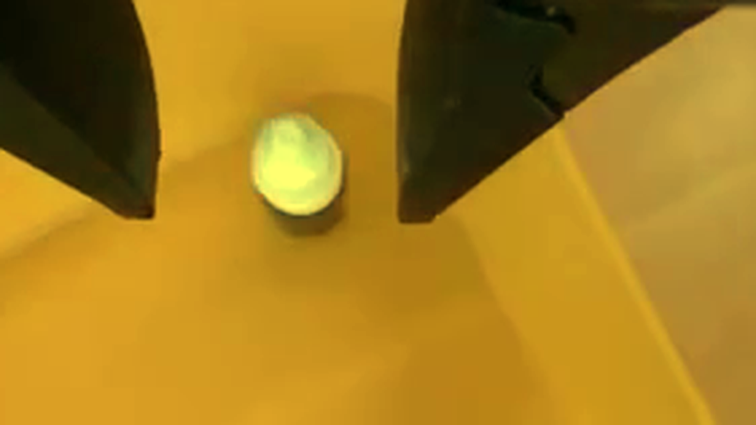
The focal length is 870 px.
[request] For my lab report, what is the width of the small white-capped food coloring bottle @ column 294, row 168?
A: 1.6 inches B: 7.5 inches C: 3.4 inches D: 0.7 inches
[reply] D
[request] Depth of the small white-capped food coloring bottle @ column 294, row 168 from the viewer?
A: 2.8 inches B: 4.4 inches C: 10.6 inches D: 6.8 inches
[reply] D
